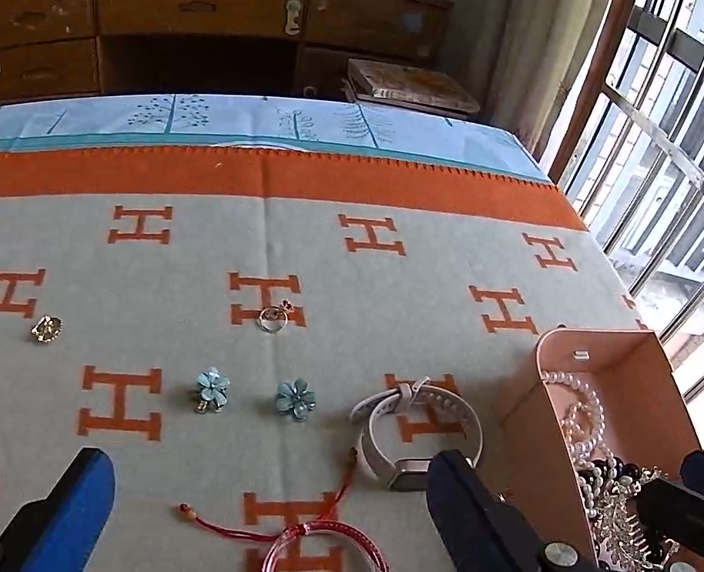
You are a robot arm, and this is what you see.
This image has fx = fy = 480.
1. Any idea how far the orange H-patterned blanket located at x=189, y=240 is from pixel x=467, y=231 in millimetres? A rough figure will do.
227 millimetres.
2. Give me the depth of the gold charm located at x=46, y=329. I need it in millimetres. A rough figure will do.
238 millimetres.
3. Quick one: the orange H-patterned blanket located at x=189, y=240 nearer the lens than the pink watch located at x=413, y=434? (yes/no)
No.
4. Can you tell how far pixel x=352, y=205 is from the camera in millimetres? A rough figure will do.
387 millimetres.
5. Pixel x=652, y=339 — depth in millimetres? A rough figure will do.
292 millimetres.
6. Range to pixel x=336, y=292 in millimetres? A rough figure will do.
314 millimetres.
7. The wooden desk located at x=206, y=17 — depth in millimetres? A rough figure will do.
939 millimetres.
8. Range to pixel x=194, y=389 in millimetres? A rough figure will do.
240 millimetres.
